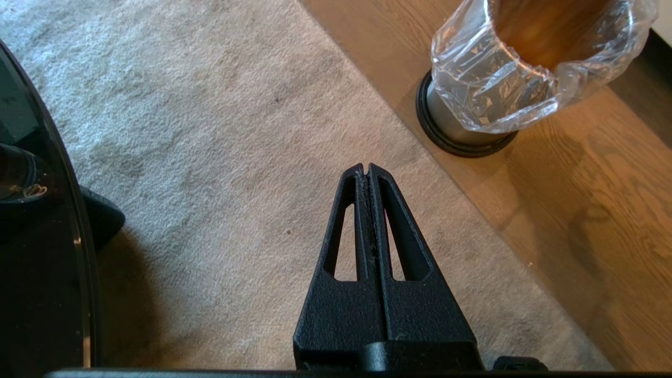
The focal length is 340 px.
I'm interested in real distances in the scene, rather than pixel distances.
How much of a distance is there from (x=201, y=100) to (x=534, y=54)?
2.153ft

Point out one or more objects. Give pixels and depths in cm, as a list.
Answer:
- rug (210, 130): 72.7 cm

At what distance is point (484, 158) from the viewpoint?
73.7 cm

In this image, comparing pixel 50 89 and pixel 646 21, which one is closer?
pixel 646 21

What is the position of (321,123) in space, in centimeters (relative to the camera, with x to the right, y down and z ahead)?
(-3.1, -15.6, 73.6)

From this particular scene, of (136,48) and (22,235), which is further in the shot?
(136,48)

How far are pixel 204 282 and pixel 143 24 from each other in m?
0.589

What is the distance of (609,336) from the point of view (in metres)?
0.681

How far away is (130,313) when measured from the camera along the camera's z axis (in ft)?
2.171

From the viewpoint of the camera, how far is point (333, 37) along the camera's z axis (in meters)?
0.777

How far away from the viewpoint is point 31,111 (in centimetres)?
27.7

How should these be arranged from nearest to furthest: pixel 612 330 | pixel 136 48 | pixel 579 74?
pixel 579 74 < pixel 612 330 < pixel 136 48

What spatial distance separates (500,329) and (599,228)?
304 millimetres

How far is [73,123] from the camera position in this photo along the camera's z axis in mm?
725

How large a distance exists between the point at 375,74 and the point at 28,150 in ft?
2.089

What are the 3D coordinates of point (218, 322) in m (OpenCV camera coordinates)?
(-0.225, 0.240, 0.663)

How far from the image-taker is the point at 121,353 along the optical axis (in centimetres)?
64.9

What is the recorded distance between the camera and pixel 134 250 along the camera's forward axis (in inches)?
26.82
